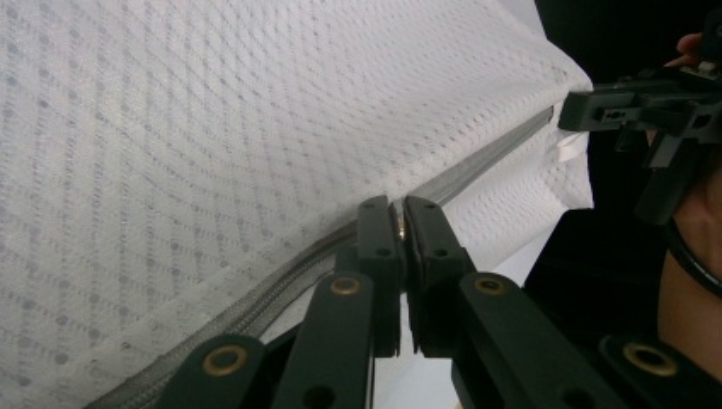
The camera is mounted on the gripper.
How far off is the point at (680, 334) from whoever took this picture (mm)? around 347 millimeters
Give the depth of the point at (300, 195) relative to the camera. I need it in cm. around 11.9 centimeters
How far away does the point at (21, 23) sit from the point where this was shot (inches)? around 3.8 inches
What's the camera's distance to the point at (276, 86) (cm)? around 13.9 centimeters
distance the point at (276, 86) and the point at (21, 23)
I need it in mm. around 71 millimeters
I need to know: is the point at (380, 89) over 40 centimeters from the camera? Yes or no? no
